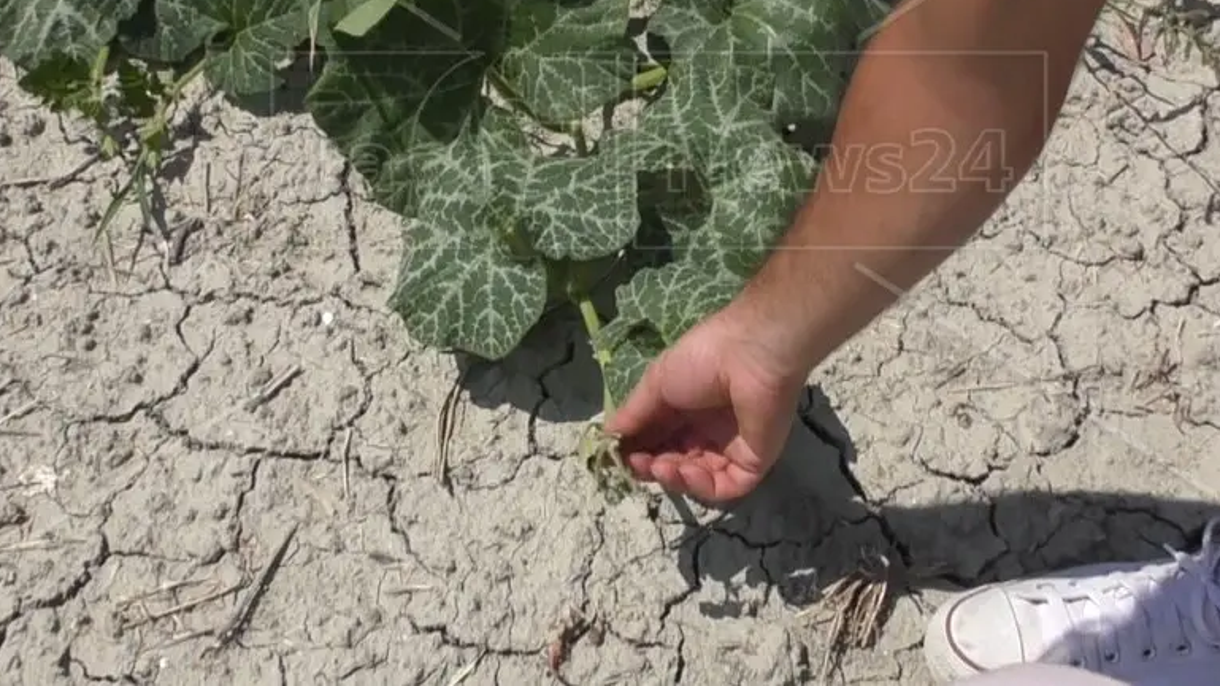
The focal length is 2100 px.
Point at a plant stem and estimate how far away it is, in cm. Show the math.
Position in the image: (595, 340)
Edges: (581, 291), (611, 416)
Size in the image = √((611 − 581)² + (416 − 291)²) = 129 px
Physical size ≈ 8.4 cm
Distance = focal length × physical size ÷ size in the image = 2100 × 8.4 ÷ 129 = 136.7 cm
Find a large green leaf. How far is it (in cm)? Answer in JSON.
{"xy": [467, 51], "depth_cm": 139.2}
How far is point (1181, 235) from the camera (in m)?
1.488
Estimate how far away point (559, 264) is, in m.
1.381
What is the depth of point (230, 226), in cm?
146.2
